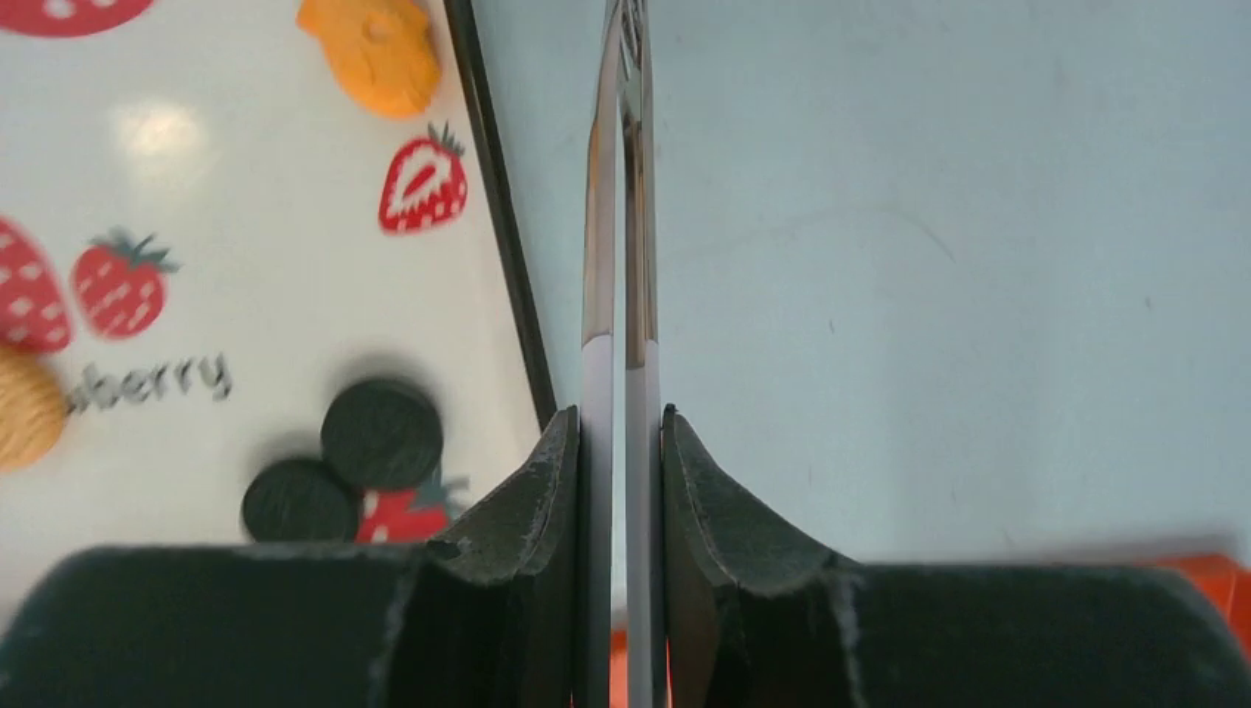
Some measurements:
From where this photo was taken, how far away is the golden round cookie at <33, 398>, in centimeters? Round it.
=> 23 cm
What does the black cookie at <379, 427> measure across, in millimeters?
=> 47 mm
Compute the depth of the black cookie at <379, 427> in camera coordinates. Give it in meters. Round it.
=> 0.24 m
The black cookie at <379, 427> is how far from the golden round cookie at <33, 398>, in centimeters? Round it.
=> 12 cm
